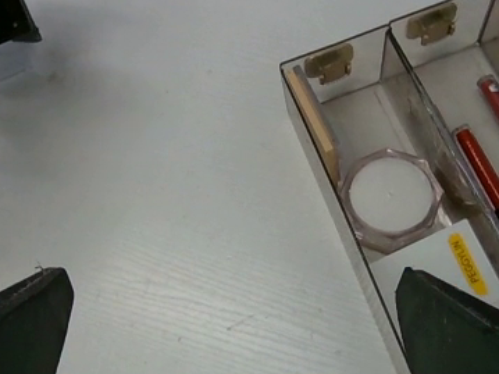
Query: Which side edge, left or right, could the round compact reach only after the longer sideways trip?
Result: Left.
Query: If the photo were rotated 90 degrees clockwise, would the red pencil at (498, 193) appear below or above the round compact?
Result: Below.
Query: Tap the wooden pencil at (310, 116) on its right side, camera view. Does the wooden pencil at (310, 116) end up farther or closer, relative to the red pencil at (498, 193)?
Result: Farther.
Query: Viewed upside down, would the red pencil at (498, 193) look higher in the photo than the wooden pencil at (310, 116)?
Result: Yes.
